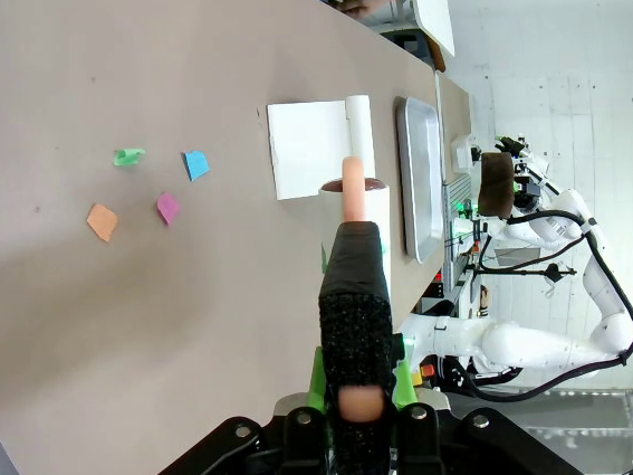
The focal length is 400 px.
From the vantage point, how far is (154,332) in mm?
292

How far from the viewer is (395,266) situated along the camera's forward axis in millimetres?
782

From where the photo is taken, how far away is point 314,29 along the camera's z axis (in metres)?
0.496

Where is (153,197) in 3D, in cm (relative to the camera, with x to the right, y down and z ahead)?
(-12.4, -3.1, 29.1)

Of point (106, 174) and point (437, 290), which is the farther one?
point (437, 290)

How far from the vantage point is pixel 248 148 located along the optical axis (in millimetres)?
389

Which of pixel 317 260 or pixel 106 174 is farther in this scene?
pixel 317 260

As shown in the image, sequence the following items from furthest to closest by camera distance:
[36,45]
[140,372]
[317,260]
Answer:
1. [317,260]
2. [140,372]
3. [36,45]

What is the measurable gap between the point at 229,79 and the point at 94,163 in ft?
0.546

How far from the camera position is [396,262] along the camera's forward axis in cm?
79.1

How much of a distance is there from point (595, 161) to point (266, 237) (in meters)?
3.812

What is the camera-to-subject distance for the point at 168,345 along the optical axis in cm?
30.3

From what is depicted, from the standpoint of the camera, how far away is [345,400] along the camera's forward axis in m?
0.114

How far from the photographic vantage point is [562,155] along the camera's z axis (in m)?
3.236

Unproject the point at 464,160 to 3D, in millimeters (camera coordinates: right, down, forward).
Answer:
(824, -430, 2123)

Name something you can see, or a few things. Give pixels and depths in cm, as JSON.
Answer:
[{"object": "roller", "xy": [357, 200], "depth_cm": 19.5}, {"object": "scraps", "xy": [166, 207], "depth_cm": 30.2}]

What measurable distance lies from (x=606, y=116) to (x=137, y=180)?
158.95 inches

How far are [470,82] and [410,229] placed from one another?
10.949 feet
